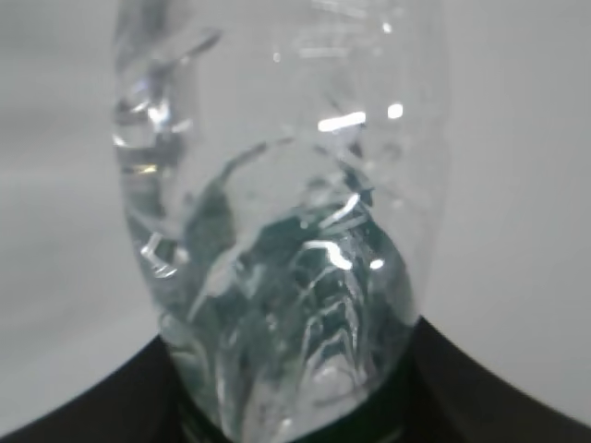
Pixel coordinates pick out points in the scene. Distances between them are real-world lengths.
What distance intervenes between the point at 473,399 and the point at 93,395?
58mm

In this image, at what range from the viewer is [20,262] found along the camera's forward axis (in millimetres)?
250

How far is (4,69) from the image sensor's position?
0.24 metres

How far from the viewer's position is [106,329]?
0.30m

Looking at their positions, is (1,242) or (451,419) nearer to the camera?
(451,419)

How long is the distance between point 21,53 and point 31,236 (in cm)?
10.1

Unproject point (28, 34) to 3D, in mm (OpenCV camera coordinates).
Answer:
(-150, -95, 254)

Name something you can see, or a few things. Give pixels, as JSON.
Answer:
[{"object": "bottle", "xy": [278, 232]}]

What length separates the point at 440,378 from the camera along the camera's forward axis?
0.244 feet

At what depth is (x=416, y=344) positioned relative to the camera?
3.40 inches

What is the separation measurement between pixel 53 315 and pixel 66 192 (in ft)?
0.24

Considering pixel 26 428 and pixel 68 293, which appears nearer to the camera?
pixel 26 428

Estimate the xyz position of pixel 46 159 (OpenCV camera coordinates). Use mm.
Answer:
(-144, -26, 263)

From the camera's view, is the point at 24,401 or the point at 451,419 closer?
the point at 451,419

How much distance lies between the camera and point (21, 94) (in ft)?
0.82

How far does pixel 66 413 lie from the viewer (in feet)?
0.22

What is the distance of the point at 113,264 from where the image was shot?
0.30 m

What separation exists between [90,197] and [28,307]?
0.237 feet
